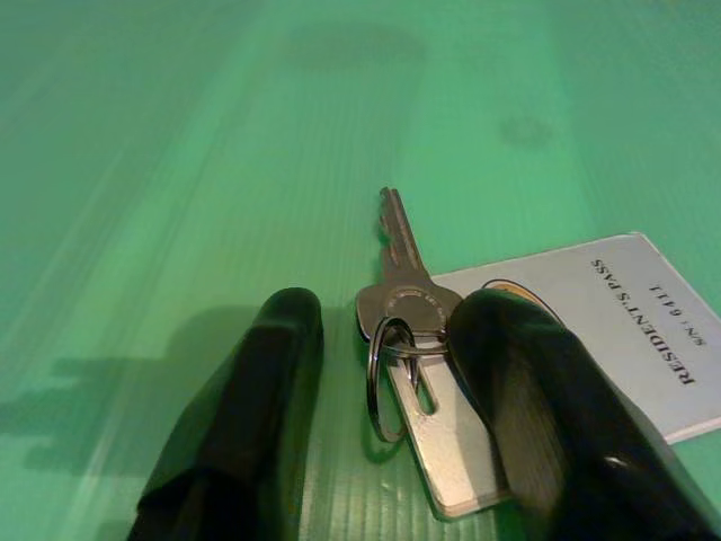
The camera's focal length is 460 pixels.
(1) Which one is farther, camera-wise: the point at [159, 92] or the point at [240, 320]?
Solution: the point at [159, 92]
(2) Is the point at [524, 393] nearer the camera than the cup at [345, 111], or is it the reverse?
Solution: not visible
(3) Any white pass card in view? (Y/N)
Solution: Y
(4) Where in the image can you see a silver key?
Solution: [400, 254]
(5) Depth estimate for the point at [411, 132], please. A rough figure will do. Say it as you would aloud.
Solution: sixteen centimetres
